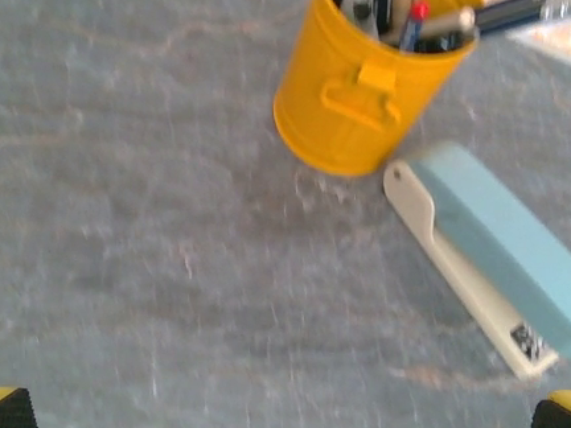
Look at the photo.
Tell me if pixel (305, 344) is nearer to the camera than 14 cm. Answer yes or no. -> no
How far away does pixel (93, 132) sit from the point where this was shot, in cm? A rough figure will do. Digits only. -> 32
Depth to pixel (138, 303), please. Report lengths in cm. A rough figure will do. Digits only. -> 28
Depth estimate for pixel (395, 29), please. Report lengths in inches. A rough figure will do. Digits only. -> 12
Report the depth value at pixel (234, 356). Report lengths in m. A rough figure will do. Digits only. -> 0.28
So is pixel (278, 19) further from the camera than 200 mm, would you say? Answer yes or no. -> yes
